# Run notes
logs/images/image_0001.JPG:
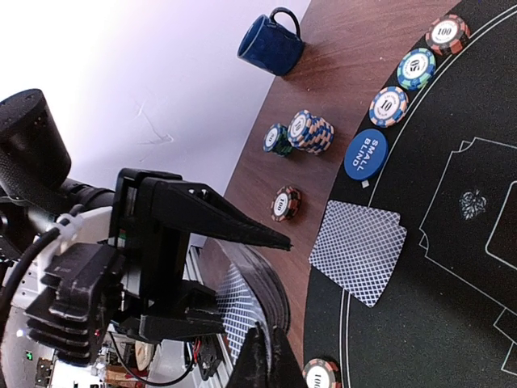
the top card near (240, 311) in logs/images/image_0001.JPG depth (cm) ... 13
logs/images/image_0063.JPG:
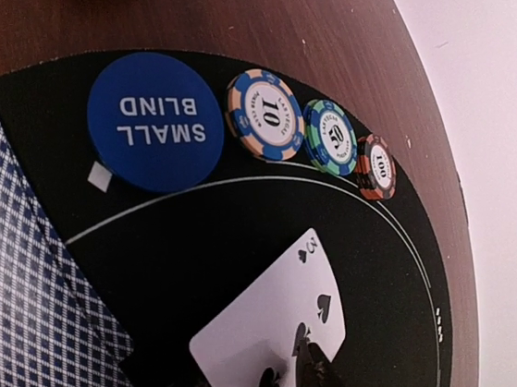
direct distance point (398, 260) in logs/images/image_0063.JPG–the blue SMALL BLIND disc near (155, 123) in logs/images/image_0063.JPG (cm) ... 18
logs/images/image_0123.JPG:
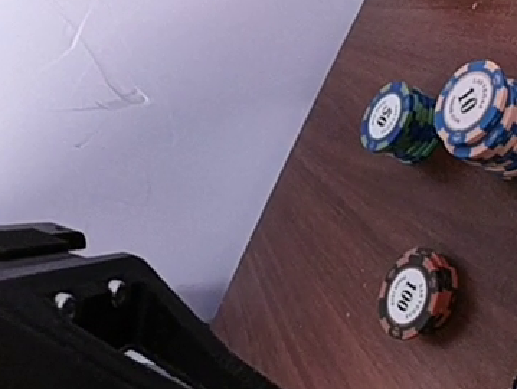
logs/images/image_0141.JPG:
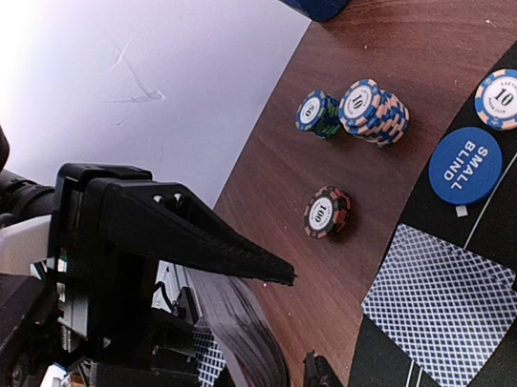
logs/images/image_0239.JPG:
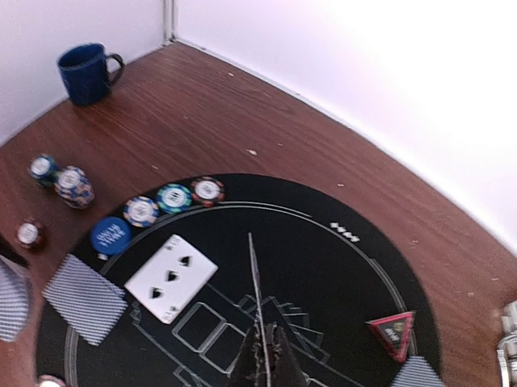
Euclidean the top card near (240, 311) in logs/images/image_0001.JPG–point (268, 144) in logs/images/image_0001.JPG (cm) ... 26
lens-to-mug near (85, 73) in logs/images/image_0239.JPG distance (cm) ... 35
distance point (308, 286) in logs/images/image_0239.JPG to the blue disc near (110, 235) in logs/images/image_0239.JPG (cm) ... 24
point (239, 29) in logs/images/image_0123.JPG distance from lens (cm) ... 44
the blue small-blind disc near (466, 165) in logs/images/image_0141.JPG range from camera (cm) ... 16
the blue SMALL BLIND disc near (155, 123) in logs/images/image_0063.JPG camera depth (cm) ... 9
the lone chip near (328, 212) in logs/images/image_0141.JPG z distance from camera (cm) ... 24
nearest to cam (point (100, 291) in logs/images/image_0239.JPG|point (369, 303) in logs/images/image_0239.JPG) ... point (100, 291) in logs/images/image_0239.JPG
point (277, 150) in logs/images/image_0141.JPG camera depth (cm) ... 37
